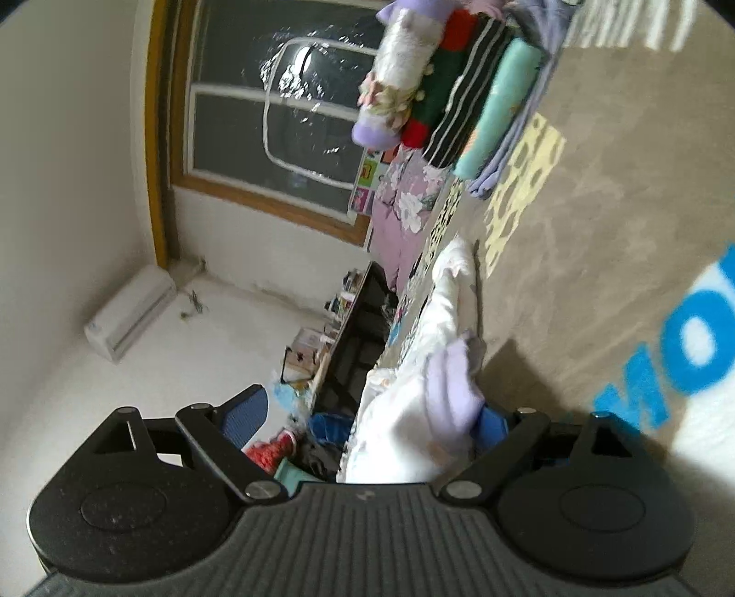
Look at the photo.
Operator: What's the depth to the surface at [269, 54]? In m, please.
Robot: Maybe 1.49 meters.
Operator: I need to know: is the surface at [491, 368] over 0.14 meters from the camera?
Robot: yes
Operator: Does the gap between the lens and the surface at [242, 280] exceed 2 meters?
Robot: yes
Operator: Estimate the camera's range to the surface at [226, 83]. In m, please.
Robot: Roughly 1.67 meters from the viewpoint.
